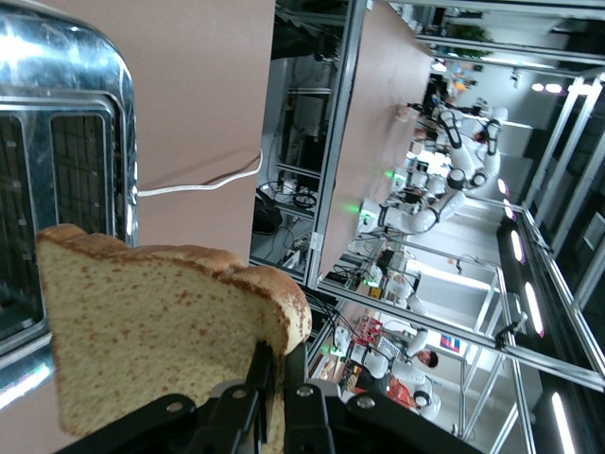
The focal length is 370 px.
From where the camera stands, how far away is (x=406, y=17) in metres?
1.862

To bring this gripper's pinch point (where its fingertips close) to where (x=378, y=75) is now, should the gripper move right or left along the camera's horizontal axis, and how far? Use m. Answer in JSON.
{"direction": "right", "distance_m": 0.343}

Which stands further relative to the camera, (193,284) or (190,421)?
(193,284)

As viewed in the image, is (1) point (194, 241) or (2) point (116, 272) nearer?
(2) point (116, 272)

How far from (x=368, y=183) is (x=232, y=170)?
1463 millimetres

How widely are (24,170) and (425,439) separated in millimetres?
244

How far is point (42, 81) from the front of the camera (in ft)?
0.667

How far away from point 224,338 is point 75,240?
3.73 inches

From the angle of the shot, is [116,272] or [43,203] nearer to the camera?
[116,272]

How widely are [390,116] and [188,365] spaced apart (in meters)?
2.208

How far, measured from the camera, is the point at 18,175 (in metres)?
0.212

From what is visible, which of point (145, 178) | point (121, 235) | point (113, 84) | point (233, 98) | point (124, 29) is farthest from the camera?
point (233, 98)

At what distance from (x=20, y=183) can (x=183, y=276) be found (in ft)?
0.457

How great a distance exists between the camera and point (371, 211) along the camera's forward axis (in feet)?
6.979

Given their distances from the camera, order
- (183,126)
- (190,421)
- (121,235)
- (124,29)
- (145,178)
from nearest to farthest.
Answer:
(190,421), (121,235), (124,29), (145,178), (183,126)

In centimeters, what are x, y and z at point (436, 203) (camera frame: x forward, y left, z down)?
(185.4, -66.7, -12.5)

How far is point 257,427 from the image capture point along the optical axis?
11.9cm

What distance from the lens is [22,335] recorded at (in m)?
0.239

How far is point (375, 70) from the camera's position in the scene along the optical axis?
1568mm

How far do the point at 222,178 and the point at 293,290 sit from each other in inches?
23.68

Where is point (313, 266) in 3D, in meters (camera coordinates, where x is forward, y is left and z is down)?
(1.659, -0.039, 0.170)

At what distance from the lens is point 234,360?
0.155 meters

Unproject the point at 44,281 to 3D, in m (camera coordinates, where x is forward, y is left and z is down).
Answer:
(0.183, 0.131, 0.027)

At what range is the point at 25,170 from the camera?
0.211 meters

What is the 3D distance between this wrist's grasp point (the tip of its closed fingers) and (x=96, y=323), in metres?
0.091

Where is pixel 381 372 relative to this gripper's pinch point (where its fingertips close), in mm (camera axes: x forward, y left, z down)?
(2287, -526, 906)

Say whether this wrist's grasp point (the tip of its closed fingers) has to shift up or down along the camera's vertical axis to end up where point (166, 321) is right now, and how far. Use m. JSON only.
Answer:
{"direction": "up", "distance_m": 0.019}
